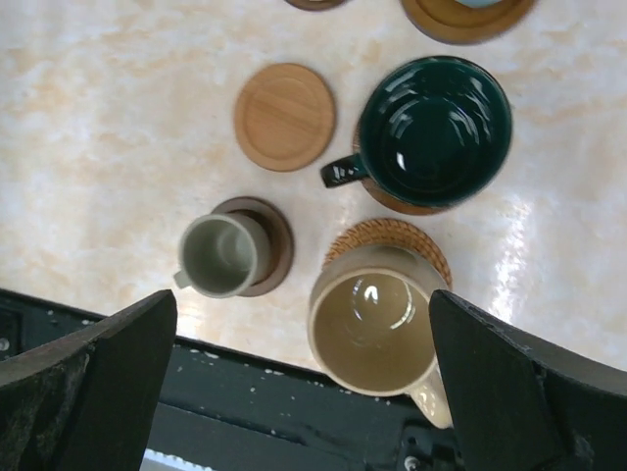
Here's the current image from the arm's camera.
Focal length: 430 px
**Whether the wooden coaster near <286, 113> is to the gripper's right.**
No

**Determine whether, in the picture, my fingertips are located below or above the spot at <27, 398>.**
Above

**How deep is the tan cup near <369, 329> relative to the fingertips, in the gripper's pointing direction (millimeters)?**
80 millimeters

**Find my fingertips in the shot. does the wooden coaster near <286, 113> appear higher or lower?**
Higher

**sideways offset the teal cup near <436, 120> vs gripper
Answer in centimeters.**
9.8 centimeters to the right

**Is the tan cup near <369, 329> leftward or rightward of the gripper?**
Right

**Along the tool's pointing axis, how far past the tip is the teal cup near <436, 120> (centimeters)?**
19.6 centimeters

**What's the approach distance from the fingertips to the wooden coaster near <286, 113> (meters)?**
0.232 meters

